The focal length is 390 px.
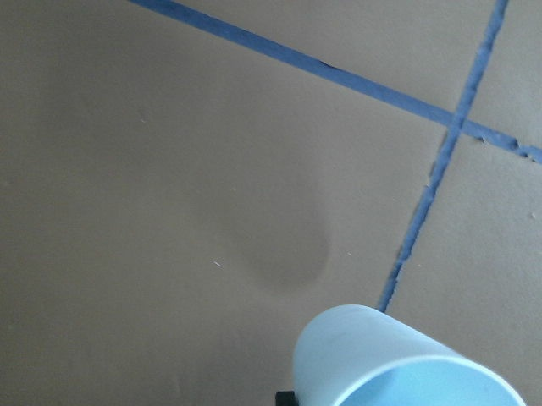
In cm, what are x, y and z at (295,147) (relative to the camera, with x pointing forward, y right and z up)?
(26.1, 1.6, 3.8)

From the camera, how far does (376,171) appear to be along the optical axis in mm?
268

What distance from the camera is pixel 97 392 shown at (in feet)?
0.864

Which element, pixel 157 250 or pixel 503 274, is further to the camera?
pixel 503 274

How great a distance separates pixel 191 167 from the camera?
0.256 meters

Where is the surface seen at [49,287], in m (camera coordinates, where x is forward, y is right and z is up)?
(0.254, -0.143, -0.053)

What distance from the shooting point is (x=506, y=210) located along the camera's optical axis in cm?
28.1

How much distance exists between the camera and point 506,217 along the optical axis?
281 millimetres

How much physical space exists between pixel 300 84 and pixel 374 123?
56 millimetres

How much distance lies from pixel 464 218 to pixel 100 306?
0.839ft

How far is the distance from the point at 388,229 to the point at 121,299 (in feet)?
0.609

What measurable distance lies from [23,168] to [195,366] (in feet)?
0.558

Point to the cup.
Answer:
[399, 363]

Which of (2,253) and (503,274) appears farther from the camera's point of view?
(503,274)

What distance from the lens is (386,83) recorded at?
0.863 ft

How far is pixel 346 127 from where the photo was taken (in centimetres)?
26.3

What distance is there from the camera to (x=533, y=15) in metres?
0.269
